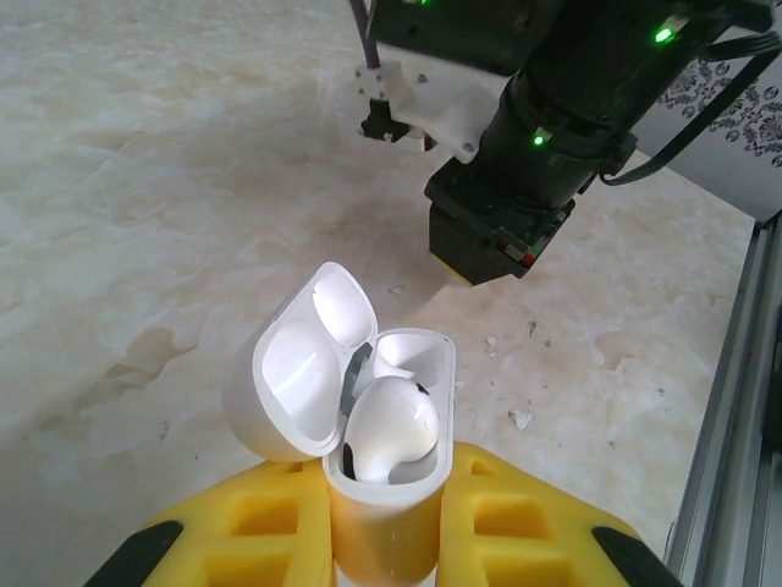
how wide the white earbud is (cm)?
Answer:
1.5
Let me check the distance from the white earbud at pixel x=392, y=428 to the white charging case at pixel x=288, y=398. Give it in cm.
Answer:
1.8
